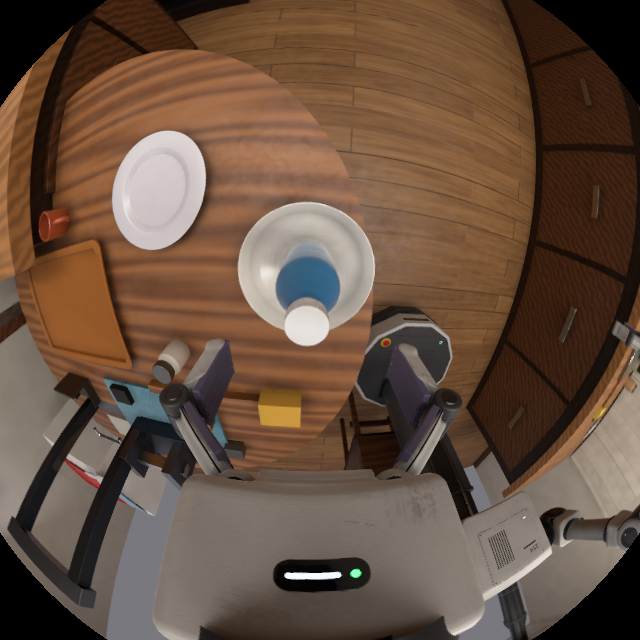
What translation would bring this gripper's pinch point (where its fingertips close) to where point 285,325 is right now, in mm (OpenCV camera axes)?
(-20, -19, 33)

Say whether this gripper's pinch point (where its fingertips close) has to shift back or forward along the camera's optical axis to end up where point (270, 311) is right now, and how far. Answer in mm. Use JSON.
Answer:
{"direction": "forward", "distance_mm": 234}

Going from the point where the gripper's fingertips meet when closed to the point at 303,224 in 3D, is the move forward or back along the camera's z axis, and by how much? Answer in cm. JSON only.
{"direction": "forward", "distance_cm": 19.6}

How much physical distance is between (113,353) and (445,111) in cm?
171.9

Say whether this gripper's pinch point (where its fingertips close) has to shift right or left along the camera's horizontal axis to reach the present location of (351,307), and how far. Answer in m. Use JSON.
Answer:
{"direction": "right", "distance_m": 0.055}

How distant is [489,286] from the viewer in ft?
3.940

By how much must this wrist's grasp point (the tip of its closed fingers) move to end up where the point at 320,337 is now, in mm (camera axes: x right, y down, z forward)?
(5, -10, 39)

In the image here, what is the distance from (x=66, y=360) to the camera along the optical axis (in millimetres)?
456

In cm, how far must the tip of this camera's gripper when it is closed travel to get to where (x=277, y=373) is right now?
36.3

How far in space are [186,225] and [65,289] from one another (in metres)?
0.468

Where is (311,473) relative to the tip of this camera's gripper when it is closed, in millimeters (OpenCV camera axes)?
(3, 18, -81)

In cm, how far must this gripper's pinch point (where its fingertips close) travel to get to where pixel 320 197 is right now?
28.6

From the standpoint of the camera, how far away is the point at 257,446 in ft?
1.988

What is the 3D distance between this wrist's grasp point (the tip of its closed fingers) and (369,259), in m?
0.234

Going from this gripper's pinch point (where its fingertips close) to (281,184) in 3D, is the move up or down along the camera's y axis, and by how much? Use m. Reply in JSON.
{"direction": "up", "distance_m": 0.233}

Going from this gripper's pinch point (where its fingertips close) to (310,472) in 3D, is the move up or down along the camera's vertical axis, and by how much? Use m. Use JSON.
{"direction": "down", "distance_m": 0.018}

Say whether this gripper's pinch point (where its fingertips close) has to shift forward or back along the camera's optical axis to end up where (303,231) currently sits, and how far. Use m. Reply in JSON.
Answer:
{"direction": "forward", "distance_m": 0.205}

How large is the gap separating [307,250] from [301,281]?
76 mm

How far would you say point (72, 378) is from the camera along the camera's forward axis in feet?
1.509

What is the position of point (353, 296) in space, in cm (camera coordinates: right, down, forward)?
(5.4, -3.8, 36.8)
